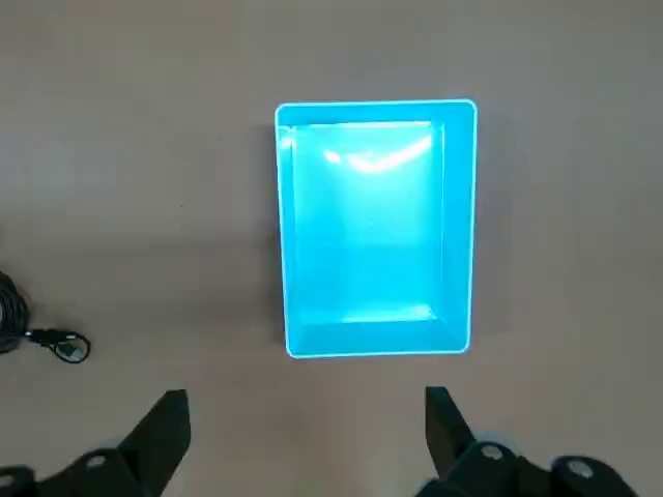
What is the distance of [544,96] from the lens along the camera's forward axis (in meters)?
0.564

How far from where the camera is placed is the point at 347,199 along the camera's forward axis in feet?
1.928

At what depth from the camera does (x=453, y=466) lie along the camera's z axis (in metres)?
0.101

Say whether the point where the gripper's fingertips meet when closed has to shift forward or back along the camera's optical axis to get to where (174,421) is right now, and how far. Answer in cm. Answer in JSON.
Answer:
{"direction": "back", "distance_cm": 2.8}

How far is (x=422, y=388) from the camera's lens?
0.640 metres

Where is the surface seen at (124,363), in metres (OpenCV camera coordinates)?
(-0.328, 0.180, 0.629)

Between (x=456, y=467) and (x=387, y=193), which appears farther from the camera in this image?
(x=387, y=193)

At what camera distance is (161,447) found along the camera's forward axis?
0.389 feet

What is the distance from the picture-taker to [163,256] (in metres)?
0.600

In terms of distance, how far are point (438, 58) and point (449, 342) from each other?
1.287ft

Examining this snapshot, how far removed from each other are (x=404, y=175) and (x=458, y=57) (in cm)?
17.7

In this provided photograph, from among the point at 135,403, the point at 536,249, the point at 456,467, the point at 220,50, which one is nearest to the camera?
the point at 456,467

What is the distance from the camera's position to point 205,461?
0.660 m

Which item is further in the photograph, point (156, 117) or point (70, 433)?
point (70, 433)

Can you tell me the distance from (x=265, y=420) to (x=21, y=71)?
0.623m

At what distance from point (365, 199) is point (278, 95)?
0.626 ft

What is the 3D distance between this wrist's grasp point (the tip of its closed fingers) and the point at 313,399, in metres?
0.521

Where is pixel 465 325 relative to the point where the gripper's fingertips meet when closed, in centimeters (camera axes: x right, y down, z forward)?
(18.2, 4.4, 36.7)

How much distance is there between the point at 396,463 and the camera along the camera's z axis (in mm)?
663

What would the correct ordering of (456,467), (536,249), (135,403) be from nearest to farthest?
(456,467)
(536,249)
(135,403)

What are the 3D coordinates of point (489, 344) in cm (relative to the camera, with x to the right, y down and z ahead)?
(24.6, 14.8, 62.8)

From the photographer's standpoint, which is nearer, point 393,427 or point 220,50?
point 220,50

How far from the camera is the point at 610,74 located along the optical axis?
560 mm

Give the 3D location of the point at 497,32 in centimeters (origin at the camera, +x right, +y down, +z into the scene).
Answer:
(22.8, -30.1, 54.9)

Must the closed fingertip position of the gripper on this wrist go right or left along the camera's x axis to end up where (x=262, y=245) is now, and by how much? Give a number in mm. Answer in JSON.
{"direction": "left", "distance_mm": 96}

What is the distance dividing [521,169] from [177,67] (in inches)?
20.08

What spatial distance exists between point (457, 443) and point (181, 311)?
577 millimetres
